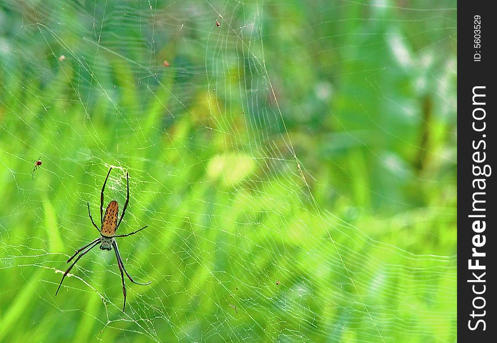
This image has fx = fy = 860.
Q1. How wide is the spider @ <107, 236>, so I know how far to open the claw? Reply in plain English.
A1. The width of the spider @ <107, 236> is 2.1 inches.

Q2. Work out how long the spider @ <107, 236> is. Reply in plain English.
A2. Judging from the image, the spider @ <107, 236> is about 4.1 inches long.

